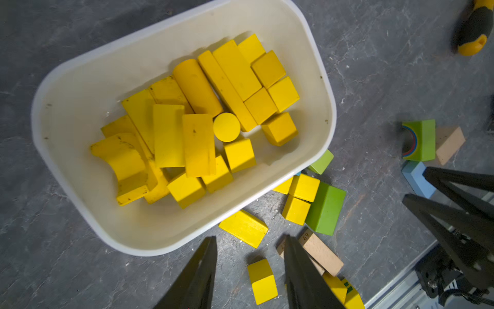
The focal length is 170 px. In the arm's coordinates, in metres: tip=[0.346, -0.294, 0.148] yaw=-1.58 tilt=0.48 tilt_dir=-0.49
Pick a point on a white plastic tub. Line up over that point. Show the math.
White plastic tub: pixel (76, 104)
Where the gripper would land: (231, 202)
Gap right in the image ≈ -0.131 m
Gap up in the image ≈ 0.086 m
Image right, in the arm's axes = (cos(yaw), sin(yaw)) = (cos(-1.58), sin(-1.58)) = (-0.009, -1.000)
Image up, in the arm's axes = (-sin(yaw), cos(yaw)) = (1.000, -0.009)
Move = gap right × image right + gap up × image up = -0.131 × (-0.009, -1.000) + 0.086 × (1.000, -0.009) = (0.087, 0.130) m
New position = tip + move = (0.346, -0.294) + (0.087, 0.130) = (0.433, -0.164) m
Length of the move = √(0.087² + 0.130²) = 0.156 m
Lined up before the move (within 0.02 m)? 0.156 ≥ 0.02, so no
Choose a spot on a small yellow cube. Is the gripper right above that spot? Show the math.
Small yellow cube: pixel (304, 187)
Where the gripper would land: (231, 202)
Gap right in the image ≈ 0.097 m
Gap up in the image ≈ 0.000 m
Image right, in the arm's axes = (cos(yaw), sin(yaw)) = (cos(-1.58), sin(-1.58)) = (-0.009, -1.000)
Image up, in the arm's axes = (-sin(yaw), cos(yaw)) = (1.000, -0.009)
Move = gap right × image right + gap up × image up = 0.097 × (-0.009, -1.000) + 0.000 × (1.000, -0.009) = (-0.001, -0.097) m
New position = tip + move = (0.346, -0.294) + (-0.001, -0.097) = (0.345, -0.391) m
Length of the move = √((-0.001)² + (-0.097)²) = 0.097 m
Lined up (within 0.02 m)? 0.097 ≥ 0.02, so no
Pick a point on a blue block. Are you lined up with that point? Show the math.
Blue block: pixel (414, 169)
Where the gripper would land: (231, 202)
Gap right in the image ≈ 0.299 m
Gap up in the image ≈ 0.011 m
Image right, in the arm's axes = (cos(yaw), sin(yaw)) = (cos(-1.58), sin(-1.58)) = (-0.009, -1.000)
Image up, in the arm's axes = (-sin(yaw), cos(yaw)) = (1.000, -0.009)
Move = gap right × image right + gap up × image up = 0.299 × (-0.009, -1.000) + 0.011 × (1.000, -0.009) = (0.008, -0.299) m
New position = tip + move = (0.346, -0.294) + (0.008, -0.299) = (0.354, -0.593) m
Length of the move = √(0.008² + (-0.299)²) = 0.299 m
Lined up (within 0.02 m)? 0.299 ≥ 0.02, so no
